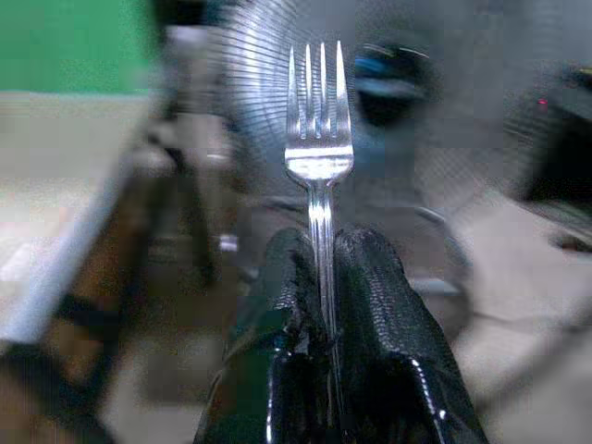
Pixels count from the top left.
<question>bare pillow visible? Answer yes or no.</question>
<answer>no</answer>
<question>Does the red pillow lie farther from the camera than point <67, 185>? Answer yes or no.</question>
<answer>not in view</answer>
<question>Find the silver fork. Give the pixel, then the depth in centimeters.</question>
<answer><318, 138>, 12.2 centimeters</answer>
